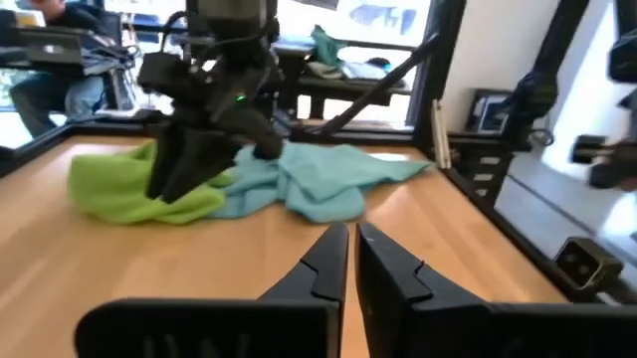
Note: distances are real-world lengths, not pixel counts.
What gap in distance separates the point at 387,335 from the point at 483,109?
3.510 metres

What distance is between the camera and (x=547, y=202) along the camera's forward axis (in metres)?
2.272

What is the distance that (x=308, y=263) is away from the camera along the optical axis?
2.93 inches

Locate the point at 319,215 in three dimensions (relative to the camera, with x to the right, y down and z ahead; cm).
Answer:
(-0.2, 4.4, 42.9)

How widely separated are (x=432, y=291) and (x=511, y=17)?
3.436m

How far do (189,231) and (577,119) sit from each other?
3.344 m

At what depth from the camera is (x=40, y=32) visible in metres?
1.543

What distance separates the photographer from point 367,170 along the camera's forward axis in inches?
21.50

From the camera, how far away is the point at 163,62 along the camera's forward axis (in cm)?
29.2

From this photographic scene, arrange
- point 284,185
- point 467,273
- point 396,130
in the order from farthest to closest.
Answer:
point 396,130 → point 284,185 → point 467,273

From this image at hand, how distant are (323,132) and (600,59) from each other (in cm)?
301.4

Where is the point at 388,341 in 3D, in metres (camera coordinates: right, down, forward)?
(0.014, 0.033, 0.067)

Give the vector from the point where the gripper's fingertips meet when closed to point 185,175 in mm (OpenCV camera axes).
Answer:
(-143, -26, 205)

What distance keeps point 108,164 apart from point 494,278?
47.9cm

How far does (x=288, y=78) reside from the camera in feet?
3.276

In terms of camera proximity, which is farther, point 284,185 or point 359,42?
point 359,42

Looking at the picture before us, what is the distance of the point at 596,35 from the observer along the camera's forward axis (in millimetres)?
2589

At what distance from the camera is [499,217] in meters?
0.483

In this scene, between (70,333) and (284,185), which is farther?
(284,185)

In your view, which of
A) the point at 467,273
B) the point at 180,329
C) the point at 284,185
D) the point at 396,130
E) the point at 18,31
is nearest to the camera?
the point at 180,329

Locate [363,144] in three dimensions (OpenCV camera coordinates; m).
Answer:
(0.093, -0.083, 0.710)

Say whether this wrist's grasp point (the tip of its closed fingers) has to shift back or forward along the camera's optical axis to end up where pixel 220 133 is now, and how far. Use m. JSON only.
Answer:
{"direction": "forward", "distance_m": 0.208}

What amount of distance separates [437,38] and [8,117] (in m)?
3.117

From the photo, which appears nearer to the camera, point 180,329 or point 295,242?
point 180,329

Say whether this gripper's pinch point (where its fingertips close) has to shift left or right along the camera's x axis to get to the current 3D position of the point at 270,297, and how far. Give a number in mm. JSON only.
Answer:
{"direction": "left", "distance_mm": 19}

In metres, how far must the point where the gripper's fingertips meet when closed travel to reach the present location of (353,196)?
0.360

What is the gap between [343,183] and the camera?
0.484m
